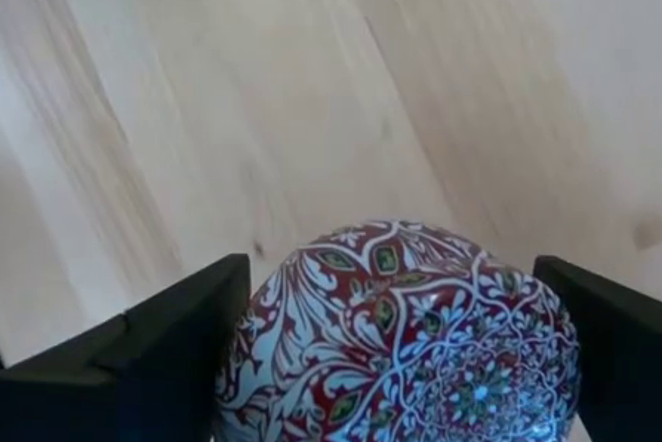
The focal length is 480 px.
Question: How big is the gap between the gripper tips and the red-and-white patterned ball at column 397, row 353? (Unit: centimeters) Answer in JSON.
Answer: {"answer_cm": 4.0}

